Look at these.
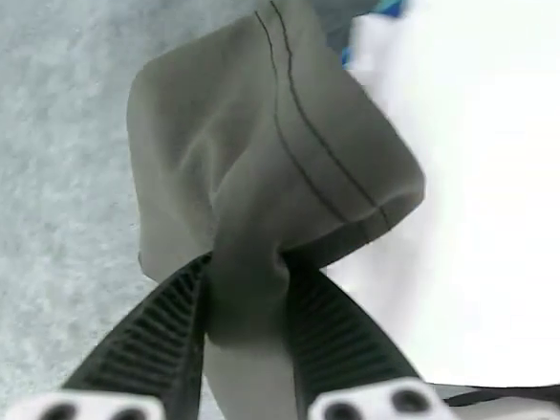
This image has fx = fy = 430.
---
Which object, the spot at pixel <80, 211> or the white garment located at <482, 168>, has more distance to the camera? the spot at pixel <80, 211>
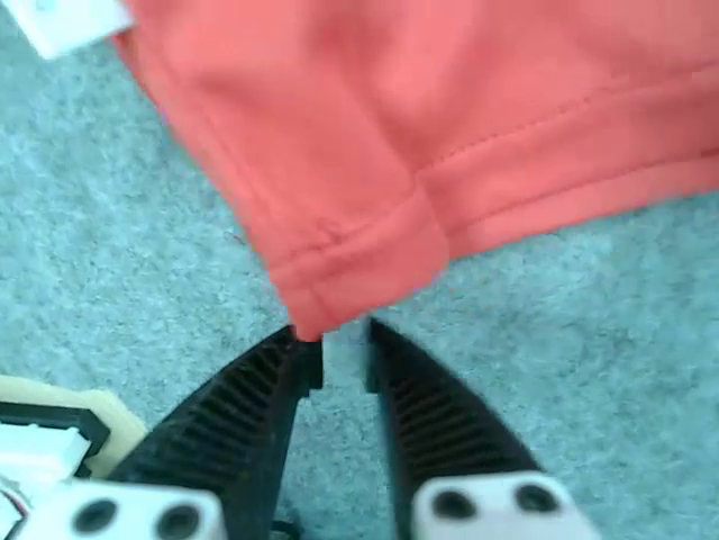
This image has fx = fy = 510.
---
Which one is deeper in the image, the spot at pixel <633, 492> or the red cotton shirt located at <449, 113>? the spot at pixel <633, 492>
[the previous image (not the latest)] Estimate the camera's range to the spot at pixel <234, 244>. around 12.0 cm
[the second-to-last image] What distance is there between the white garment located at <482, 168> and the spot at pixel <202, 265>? around 12.7 cm
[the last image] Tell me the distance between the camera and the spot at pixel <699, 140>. around 12.4 cm
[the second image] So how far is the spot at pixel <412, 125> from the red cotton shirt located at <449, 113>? around 0.9 cm
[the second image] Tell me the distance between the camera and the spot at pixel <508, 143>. around 12.7 cm
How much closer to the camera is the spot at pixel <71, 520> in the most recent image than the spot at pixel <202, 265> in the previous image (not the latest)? 5.3 cm
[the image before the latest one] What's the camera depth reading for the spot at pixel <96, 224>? around 28.4 cm
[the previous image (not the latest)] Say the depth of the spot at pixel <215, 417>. around 31.6 cm
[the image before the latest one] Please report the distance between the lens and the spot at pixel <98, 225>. around 28.4 cm
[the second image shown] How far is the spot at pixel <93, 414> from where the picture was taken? around 19.3 cm
